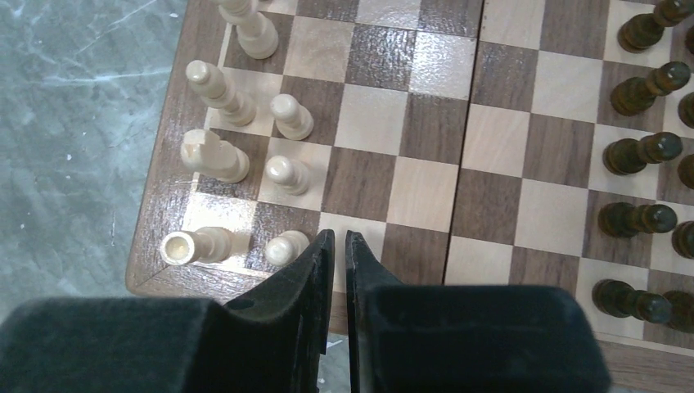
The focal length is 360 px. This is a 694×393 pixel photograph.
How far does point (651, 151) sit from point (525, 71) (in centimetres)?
6.0

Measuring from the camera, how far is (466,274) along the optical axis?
155 mm

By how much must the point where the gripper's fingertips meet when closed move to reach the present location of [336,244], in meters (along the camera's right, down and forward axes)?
(-0.002, 0.003, 0.010)

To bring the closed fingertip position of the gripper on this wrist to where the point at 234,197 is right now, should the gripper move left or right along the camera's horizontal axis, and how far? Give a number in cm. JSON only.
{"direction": "left", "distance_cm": 4.9}

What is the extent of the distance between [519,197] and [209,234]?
0.136 m

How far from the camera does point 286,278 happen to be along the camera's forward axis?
0.301ft

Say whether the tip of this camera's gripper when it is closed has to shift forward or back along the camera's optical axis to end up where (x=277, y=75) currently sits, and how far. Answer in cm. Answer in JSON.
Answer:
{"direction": "forward", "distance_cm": 2.0}

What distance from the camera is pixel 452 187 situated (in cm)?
16.0

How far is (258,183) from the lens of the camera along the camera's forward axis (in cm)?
16.4

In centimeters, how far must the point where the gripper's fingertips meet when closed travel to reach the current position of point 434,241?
4.2

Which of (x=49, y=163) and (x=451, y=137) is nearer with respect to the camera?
(x=451, y=137)

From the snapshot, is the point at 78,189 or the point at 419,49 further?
the point at 78,189

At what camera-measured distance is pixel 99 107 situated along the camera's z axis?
7.77 inches

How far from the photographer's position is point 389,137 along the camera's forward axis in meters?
0.163

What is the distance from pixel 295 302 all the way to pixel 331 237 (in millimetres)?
71

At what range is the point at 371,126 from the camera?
0.164 meters

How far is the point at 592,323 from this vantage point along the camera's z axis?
0.497ft

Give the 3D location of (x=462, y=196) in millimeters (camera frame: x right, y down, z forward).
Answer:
(49, 1, 159)

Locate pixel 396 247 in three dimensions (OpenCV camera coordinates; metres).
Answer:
(0.019, 0.023, 0.158)

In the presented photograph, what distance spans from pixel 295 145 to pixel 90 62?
5.44 inches

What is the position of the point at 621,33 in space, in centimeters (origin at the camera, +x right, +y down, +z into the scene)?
(12.4, -7.5, 16.3)

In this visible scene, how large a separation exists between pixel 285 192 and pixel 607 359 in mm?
157

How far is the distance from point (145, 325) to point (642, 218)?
0.545ft

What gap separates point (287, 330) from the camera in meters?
0.056
